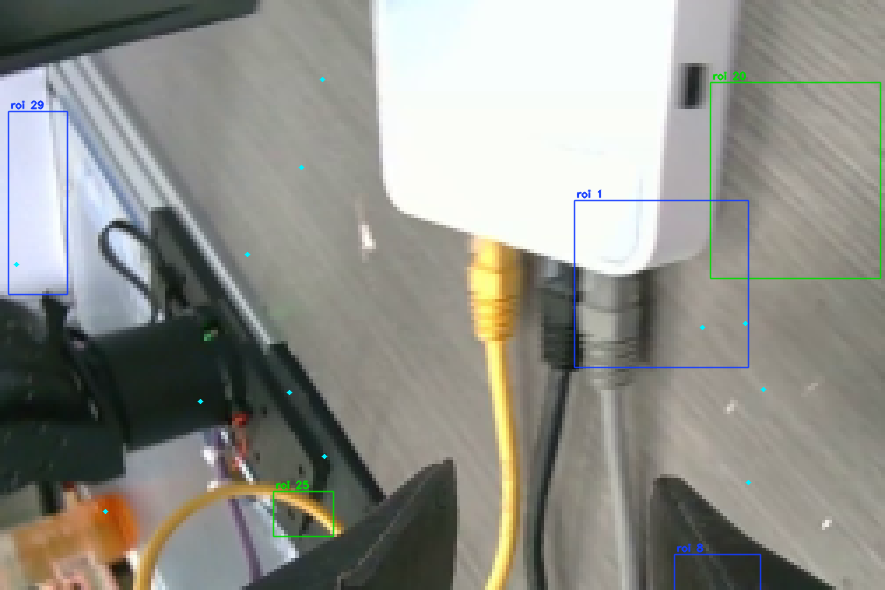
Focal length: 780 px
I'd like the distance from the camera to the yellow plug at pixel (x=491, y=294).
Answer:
about 8.7 in
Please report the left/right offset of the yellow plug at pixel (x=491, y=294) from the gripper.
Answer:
0.7 in to the left
